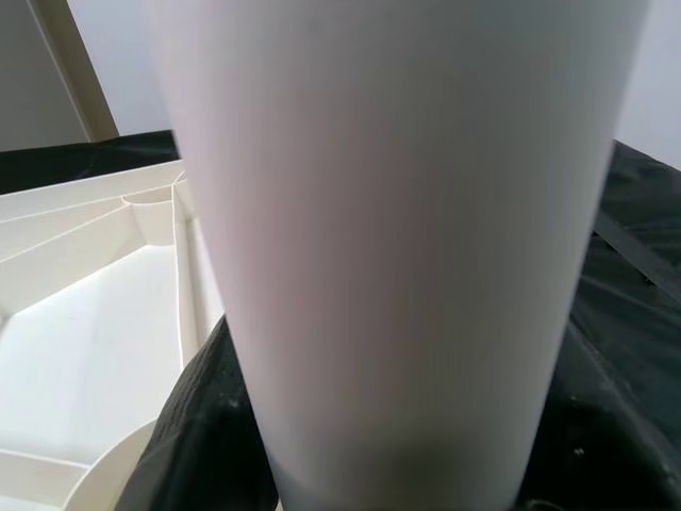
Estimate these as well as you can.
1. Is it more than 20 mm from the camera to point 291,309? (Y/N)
Y
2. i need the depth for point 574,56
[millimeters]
45 mm
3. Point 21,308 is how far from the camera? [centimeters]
26.8 cm
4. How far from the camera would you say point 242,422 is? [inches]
2.3 in
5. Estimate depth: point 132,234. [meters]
0.308 m
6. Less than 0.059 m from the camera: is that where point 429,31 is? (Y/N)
Y
